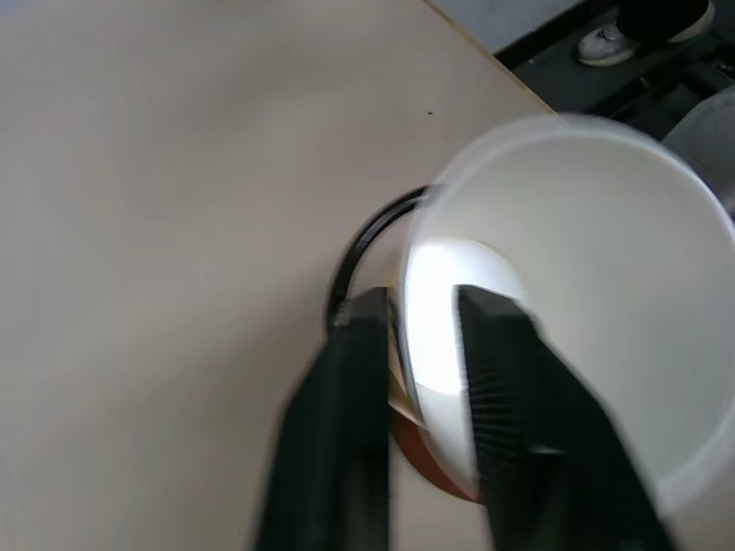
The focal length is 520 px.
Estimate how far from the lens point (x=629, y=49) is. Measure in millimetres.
1048 mm
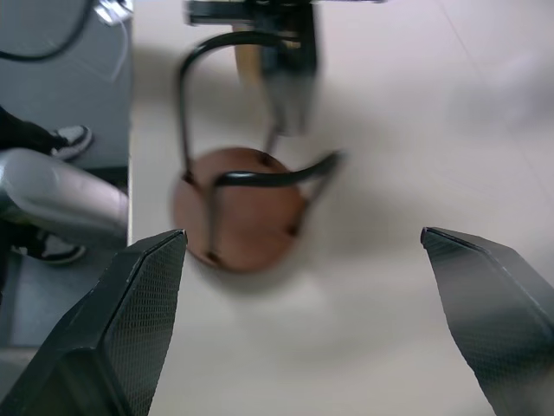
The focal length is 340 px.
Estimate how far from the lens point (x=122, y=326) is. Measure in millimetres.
62 mm
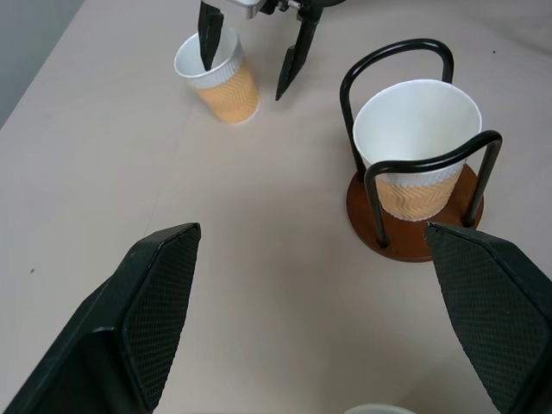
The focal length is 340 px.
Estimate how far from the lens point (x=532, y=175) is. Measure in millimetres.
259 mm
